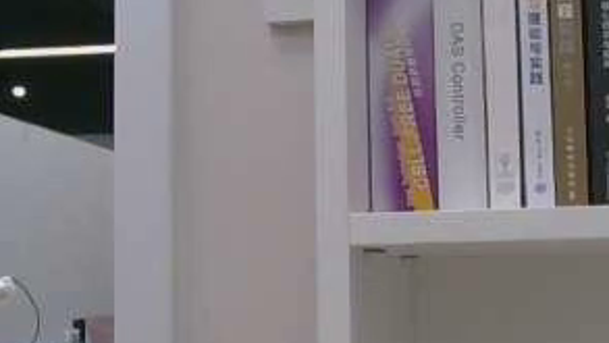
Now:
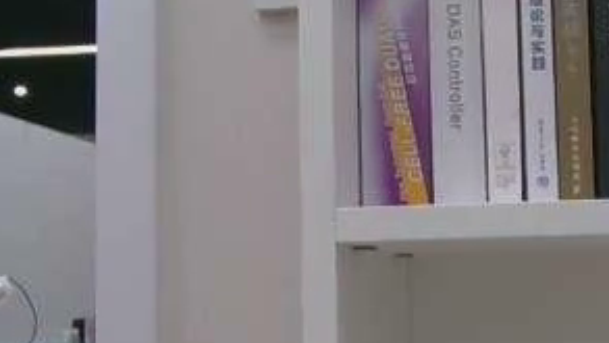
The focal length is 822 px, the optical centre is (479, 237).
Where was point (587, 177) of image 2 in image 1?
[581, 184]
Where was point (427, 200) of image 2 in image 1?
[432, 206]
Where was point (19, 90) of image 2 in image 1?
[18, 91]
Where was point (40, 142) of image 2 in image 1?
[40, 143]
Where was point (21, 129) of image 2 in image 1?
[21, 130]
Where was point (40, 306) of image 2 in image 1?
[43, 306]
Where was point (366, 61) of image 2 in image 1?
[375, 76]
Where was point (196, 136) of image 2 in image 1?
[209, 143]
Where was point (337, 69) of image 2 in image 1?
[349, 85]
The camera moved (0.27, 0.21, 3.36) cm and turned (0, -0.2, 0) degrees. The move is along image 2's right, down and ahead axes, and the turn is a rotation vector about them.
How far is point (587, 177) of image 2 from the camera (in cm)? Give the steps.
In image 1: (581, 184)
Lens distortion: small
Without the rotation = (581, 184) rotated by (0, 0.2, 0) degrees = (584, 184)
Shift in y = 184 - 177 = 7 px, too small to triangulate
Depth ≈ 46.3 cm
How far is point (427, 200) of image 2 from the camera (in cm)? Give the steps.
In image 1: (432, 206)
Lens distortion: small
Without the rotation = (432, 206) rotated by (0, 0.2, 0) degrees = (435, 206)
Shift in x = 435 - 427 = 8 px, too small to triangulate
Depth ≈ 47.6 cm
